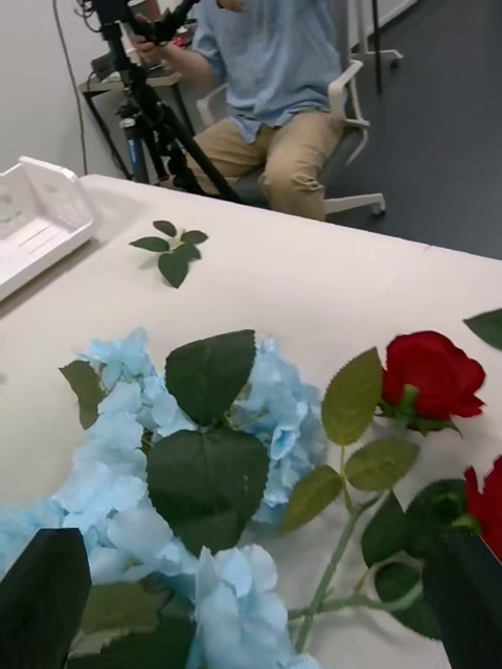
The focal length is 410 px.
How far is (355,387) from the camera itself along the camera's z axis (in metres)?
0.296

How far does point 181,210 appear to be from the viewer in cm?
73.4

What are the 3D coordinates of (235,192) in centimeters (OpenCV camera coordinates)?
(-3.4, -49.6, 142.0)

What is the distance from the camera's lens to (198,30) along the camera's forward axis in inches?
55.79

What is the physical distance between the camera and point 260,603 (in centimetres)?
23.7

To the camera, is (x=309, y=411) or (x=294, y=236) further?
(x=294, y=236)

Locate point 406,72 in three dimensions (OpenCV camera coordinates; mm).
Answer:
(1071, -1758, 2710)

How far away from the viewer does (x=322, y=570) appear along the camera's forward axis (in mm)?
288

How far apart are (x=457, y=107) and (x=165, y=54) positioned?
1.667 m

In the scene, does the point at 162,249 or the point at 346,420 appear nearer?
the point at 346,420

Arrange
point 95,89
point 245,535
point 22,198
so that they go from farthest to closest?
point 95,89 > point 22,198 > point 245,535

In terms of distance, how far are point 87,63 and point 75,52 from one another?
68mm

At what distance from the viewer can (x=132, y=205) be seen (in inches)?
32.07

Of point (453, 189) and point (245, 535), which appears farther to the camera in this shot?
point (453, 189)

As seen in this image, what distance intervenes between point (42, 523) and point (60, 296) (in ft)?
1.482

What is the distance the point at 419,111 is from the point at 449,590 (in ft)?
8.930

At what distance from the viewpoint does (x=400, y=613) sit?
256 mm

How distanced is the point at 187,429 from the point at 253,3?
142.3 centimetres

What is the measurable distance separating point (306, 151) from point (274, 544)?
114.4cm

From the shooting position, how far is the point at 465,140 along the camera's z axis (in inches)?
76.32

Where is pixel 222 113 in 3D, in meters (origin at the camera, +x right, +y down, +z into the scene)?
(-0.090, -0.862, 1.579)

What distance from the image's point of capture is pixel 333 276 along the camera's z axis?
496 mm

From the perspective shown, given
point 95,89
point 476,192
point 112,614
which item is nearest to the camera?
point 112,614
